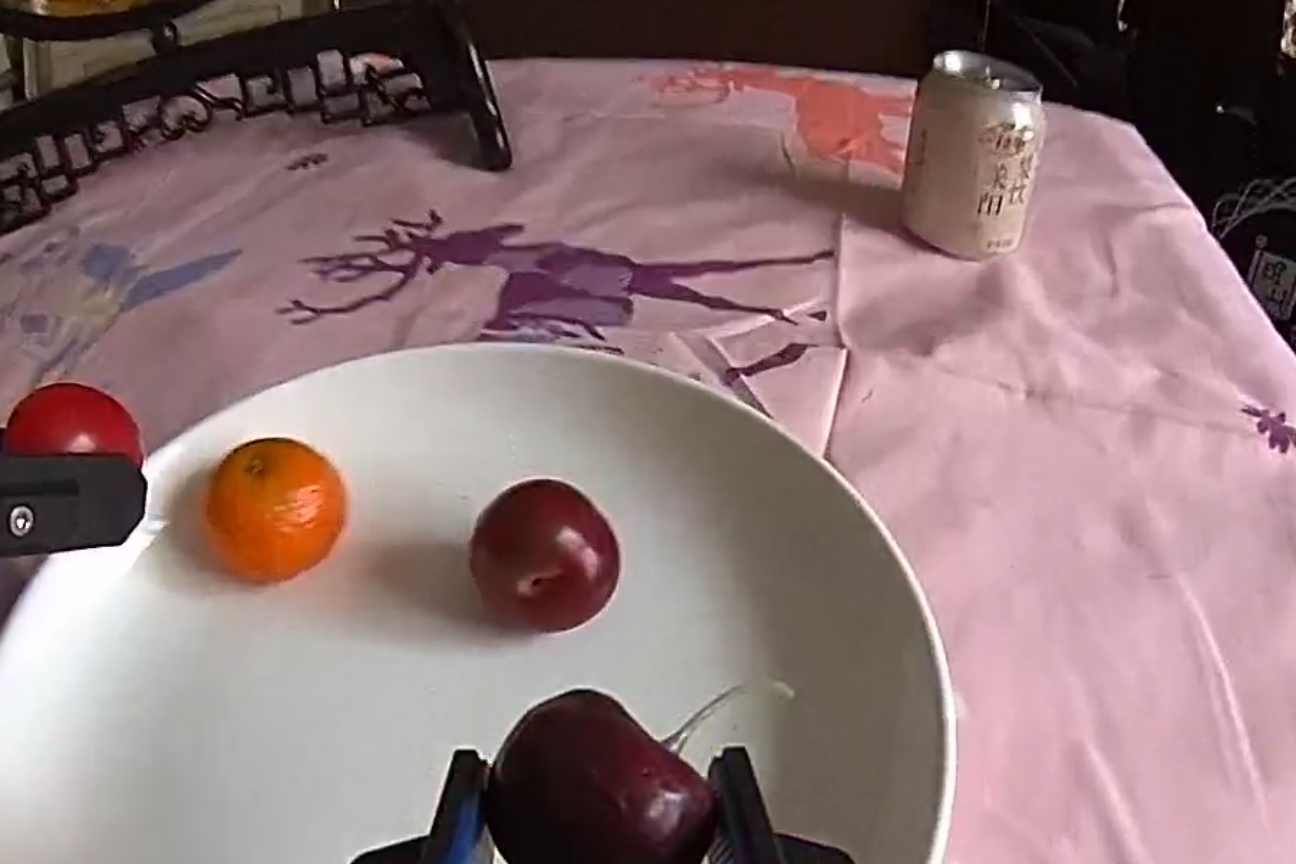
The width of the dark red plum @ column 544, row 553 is 3.8 centimeters.
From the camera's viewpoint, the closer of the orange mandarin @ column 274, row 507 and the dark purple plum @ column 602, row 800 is the dark purple plum.
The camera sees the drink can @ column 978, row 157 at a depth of 34.5 centimeters.
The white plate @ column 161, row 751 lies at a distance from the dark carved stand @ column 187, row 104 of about 43.3 centimeters.
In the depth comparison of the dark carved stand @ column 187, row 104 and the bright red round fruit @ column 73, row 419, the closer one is the bright red round fruit.
